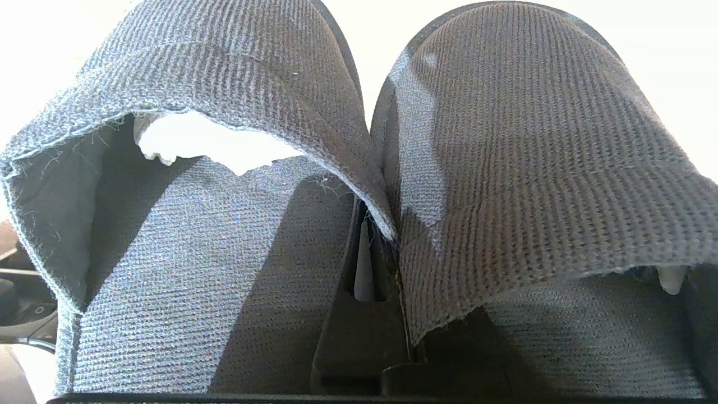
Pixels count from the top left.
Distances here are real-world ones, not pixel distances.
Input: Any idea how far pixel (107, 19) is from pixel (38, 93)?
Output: around 128 mm
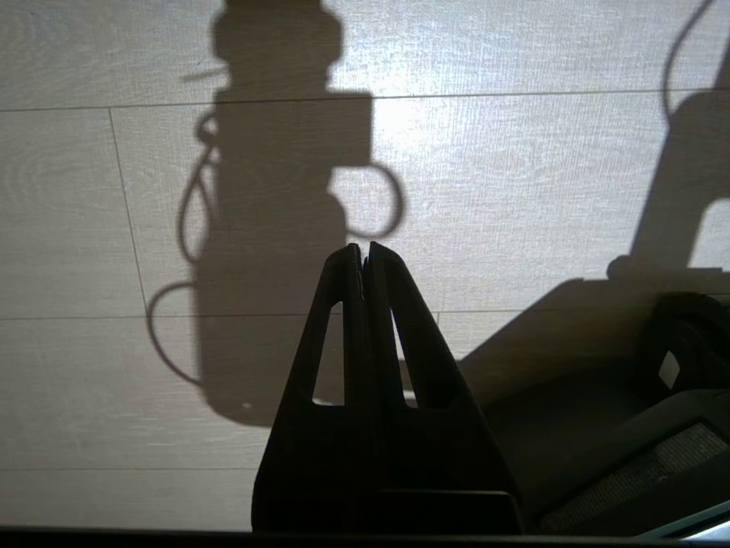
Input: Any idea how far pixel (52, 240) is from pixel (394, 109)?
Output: around 334 mm
